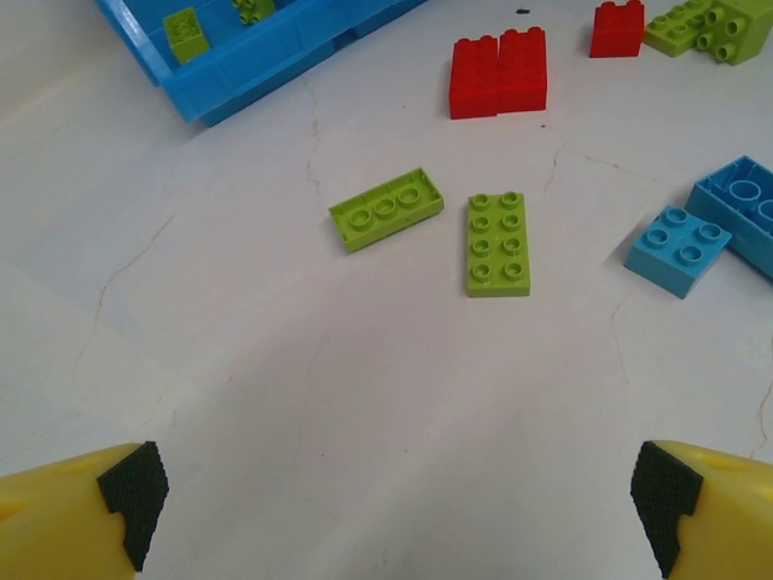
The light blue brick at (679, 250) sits 0.19 meters from the gripper's fingertips.
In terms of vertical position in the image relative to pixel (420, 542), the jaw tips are further up.
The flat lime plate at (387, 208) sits 0.21 meters from the gripper's fingertips.
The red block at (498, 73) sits 0.30 meters from the gripper's fingertips.
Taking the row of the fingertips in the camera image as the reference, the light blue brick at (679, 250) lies above it.
